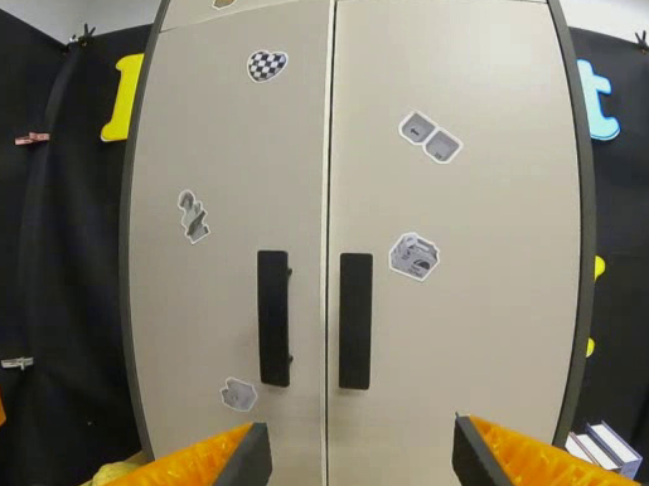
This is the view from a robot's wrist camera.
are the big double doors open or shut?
they're both shut.
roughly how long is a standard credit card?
about 8.5 cm
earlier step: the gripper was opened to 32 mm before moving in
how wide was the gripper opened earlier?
it was opened to 32 mm.
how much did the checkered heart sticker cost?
can't tell from a photo
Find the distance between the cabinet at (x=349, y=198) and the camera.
Depth: 38.7 centimetres.
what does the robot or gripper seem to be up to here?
it looks like it's facing a cabinet, maybe about to open it, though the photo doesn't show for sure.
